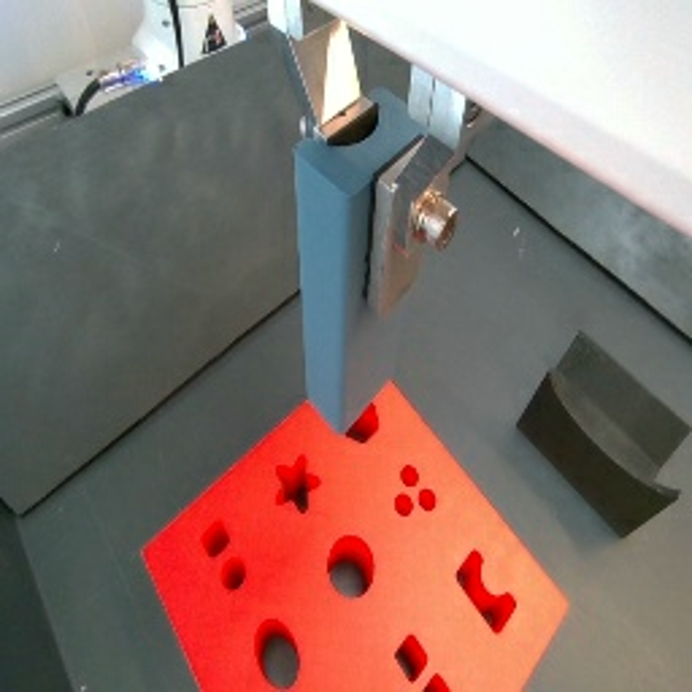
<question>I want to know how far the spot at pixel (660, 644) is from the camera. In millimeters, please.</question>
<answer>The spot at pixel (660, 644) sits about 350 mm away.</answer>
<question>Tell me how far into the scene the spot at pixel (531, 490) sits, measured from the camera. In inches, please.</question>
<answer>Looks like 16.0 in.</answer>
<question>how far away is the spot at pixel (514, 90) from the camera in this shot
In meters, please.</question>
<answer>Depth: 0.069 m.</answer>
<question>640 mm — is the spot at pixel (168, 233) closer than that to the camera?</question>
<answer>yes</answer>
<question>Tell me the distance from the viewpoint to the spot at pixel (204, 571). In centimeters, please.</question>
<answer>Approximately 31.2 cm.</answer>
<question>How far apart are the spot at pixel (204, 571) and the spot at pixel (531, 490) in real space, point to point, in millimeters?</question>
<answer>Best guess: 301 mm.</answer>
